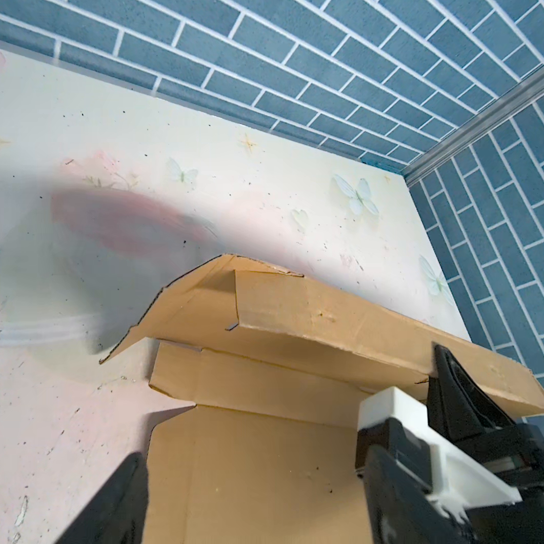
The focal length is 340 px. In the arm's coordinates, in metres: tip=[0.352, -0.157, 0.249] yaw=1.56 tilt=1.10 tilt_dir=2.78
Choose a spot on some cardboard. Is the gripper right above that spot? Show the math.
Cardboard: at (244, 307)
Going straight down, the gripper lands at: (74, 477)
Offset right in the image ≈ 0.045 m
Offset up in the image ≈ 0.079 m
Image right, in the arm's axes = (cos(yaw), sin(yaw)) = (cos(1.56), sin(1.56)) = (0.011, 1.000)
Image up, in the arm's axes = (-sin(yaw), cos(yaw)) = (-1.000, 0.011)
Move = offset right * image right + offset up * image up = 0.045 * (0.011, 1.000) + 0.079 * (-1.000, 0.011) = (-0.079, 0.046) m
New position = tip + move = (0.352, -0.157) + (-0.079, 0.046) = (0.273, -0.111) m
Length of the move = sqrt((-0.079)^2 + 0.046^2) = 0.091 m
Lined up (within 0.02 m)? 0.091 >= 0.02, so no
